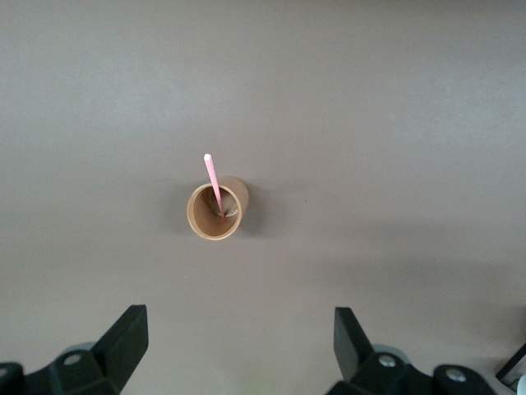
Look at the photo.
If a horizontal line swept up the image from its bottom edge, which would it touch first, the tan cup @ (207, 222) or the thin pink chopstick @ (209, 162)?
a) the thin pink chopstick
b) the tan cup
b)
Would pushing the tan cup @ (207, 222) toward the gripper mean moving it rightward in the camera's view?
a) no
b) yes
b)
